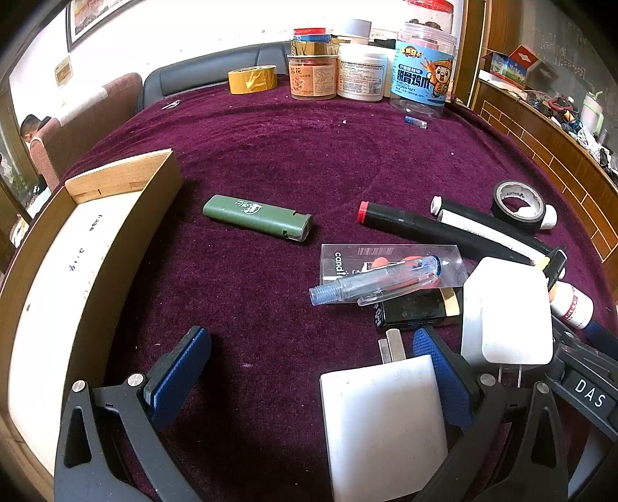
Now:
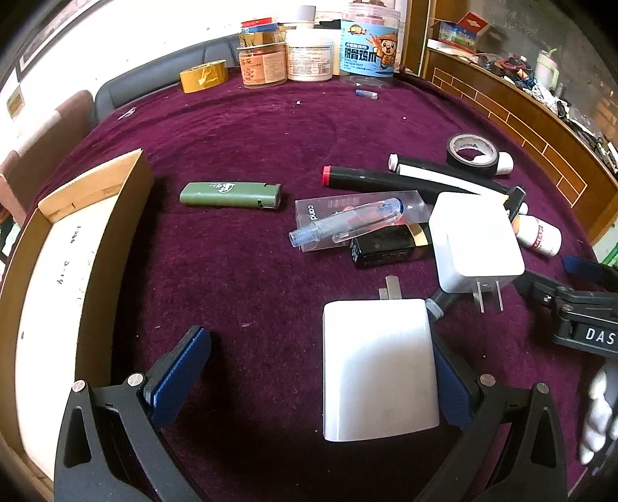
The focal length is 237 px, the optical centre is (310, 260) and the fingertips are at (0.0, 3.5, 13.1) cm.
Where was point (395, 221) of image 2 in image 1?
[429, 285]
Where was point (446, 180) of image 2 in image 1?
[488, 234]
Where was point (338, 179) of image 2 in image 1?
[374, 218]
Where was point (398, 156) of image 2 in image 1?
[442, 199]
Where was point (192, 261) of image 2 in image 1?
[205, 283]
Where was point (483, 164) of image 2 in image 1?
[528, 219]
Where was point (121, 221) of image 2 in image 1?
[139, 222]
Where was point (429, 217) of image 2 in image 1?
[465, 281]
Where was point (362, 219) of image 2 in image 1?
[393, 281]
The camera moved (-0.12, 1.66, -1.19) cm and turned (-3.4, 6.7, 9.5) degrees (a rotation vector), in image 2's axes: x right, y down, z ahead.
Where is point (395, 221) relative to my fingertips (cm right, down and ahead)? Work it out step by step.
In image 1: (429, 285)
Lens distortion: small
Corrected for the turn = (429, 285) rotated by (3.4, -6.7, -9.5) degrees = (397, 253)
Parallax in y = 253 - 221 = 32 px
Pixels from centre = 253 - 260 = -7 px
Depth = (focal length × move down - pixels from centre × move ahead) / parallax = (237 × 1.66 - (-7) × (-1.19)) / 32 = (393.42 - 8.33) / 32 = 385.09 / 32 = 12.0 cm
Right of the camera ≈ 4.5 cm
Down from the camera ≈ -2.0 cm
Offset = (right, down, depth) - fingertips = (4.5, -2.0, 12.0) - (0.0, 3.5, 13.1) = (4.5, -5.5, -1.1) cm
If I closed now, would that point be between the fingertips? no
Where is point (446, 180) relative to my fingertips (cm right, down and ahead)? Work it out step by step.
In image 1: (488, 234)
Lens distortion: too large to triangulate
Estimated depth ≈ 15.6 cm
Right of the camera ≈ 10.6 cm
Down from the camera ≈ -6.2 cm
Offset = (right, down, depth) - fingertips = (10.6, -6.2, 15.6) - (0.0, 3.5, 13.1) = (10.6, -9.7, 2.5) cm
If I closed now, would that point be between the fingertips? no
